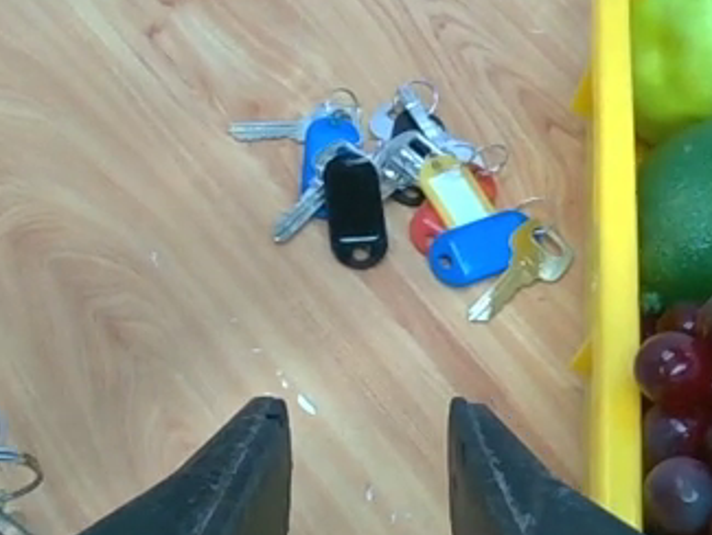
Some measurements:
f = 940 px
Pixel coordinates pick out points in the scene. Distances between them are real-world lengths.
Kindly provide the distance between the spot at <555, 465> and the spot at <198, 343>.
13.1 cm
The spot at <325, 362> is how far from the camera?
33.1 cm
How distant is the spot at <356, 288> from the spot at <325, 362>?
3.4 cm
i need the depth for the spot at <268, 294>
34.4 cm
How much is the distance from the spot at <649, 86> to the spot at <191, 152>?
18.0 cm
I'm trying to tell which is farther from the camera, the spot at <555, 465> or the spot at <191, 152>.
the spot at <191, 152>
how about the spot at <649, 86>, is it farther than 86 cm from the camera
Reply YES or NO.
NO
